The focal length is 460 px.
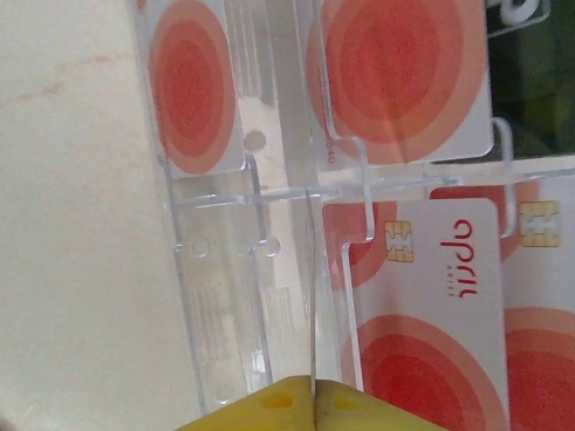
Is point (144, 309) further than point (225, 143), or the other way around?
point (144, 309)

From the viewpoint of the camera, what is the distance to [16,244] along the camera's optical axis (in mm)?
169

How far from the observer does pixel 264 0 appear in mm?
174

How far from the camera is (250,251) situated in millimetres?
185

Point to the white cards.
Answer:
(433,342)

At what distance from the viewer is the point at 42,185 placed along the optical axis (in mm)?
169

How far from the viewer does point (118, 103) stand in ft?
0.563

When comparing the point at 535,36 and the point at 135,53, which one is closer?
the point at 535,36

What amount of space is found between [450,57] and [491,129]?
0.063 feet

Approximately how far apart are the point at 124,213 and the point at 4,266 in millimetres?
46

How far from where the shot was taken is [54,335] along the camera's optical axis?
0.174 metres

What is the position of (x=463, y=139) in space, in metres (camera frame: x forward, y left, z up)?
(0.106, -0.041, 0.018)

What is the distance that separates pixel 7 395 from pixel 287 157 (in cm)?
13.8

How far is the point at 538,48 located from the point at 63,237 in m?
0.161

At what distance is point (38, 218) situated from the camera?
0.170m

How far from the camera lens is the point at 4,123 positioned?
16.5 cm

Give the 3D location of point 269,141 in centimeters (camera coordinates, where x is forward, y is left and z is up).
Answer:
(18.0, 0.7, 2.9)
